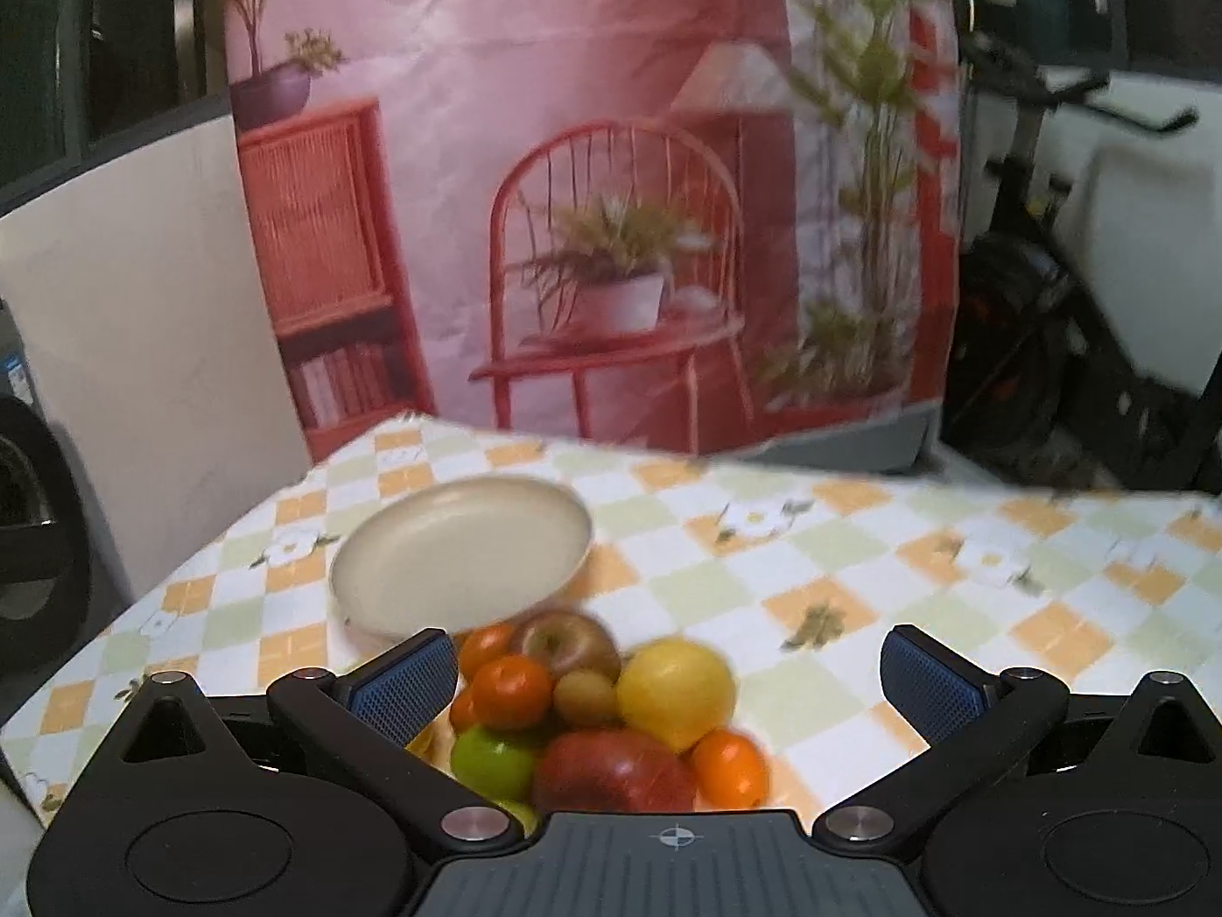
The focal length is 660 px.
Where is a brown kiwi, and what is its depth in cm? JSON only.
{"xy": [587, 694], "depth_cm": 28.2}
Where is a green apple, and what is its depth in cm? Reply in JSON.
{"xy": [488, 760], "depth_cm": 26.8}
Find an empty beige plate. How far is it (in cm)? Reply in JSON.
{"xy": [367, 567], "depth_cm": 45.2}
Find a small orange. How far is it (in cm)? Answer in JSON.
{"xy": [730, 765], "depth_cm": 26.8}
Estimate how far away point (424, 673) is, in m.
0.116
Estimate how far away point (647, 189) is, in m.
0.937
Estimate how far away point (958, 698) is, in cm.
9.6
